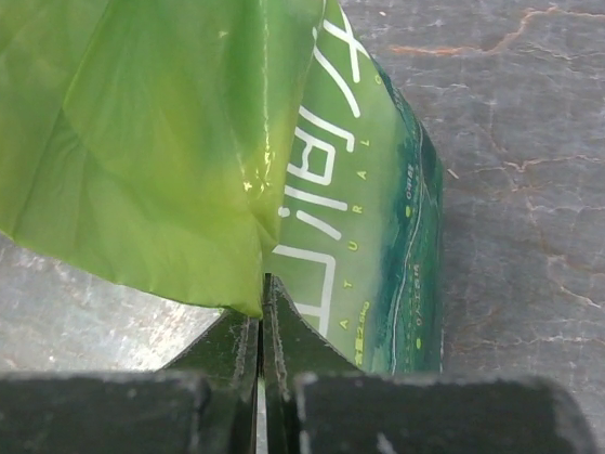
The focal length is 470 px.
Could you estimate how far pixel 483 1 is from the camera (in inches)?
14.75

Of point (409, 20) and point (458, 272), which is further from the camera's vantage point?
point (409, 20)

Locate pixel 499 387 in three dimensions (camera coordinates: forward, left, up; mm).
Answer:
(35, -14, -12)

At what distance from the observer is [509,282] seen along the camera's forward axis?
0.328 meters

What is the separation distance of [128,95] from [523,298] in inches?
11.78

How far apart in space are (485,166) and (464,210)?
3.6cm

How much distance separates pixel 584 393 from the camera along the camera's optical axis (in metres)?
0.307

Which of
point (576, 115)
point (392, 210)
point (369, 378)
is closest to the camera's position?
point (369, 378)

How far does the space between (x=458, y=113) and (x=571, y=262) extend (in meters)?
0.131

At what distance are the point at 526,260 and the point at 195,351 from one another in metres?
0.298

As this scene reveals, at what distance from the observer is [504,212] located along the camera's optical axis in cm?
33.8

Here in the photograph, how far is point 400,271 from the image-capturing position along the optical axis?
20.1cm

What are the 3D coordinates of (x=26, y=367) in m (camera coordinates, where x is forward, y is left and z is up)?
(0.366, 0.228, -0.117)

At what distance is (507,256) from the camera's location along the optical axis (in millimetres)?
332

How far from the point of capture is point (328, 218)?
0.162m

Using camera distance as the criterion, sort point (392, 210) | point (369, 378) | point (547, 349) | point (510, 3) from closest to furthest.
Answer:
1. point (369, 378)
2. point (392, 210)
3. point (547, 349)
4. point (510, 3)

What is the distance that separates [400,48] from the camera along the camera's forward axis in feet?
1.237

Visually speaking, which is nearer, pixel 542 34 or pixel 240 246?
pixel 240 246

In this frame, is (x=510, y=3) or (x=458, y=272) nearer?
(x=458, y=272)

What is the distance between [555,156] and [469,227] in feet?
0.256

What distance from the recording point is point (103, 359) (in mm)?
358

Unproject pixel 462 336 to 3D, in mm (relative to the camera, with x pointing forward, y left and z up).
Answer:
(324, -108, -74)

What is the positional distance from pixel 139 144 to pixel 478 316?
28.2cm
